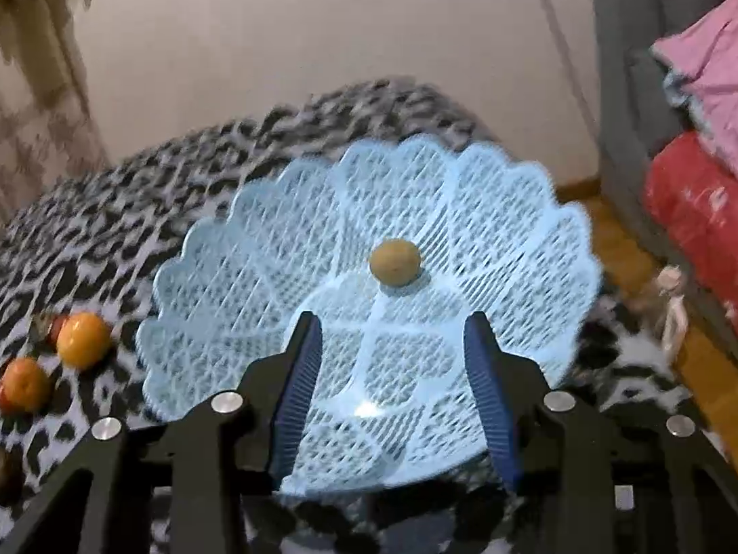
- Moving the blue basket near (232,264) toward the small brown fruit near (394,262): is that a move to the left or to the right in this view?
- right
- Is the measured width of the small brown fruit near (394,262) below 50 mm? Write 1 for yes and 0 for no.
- 1
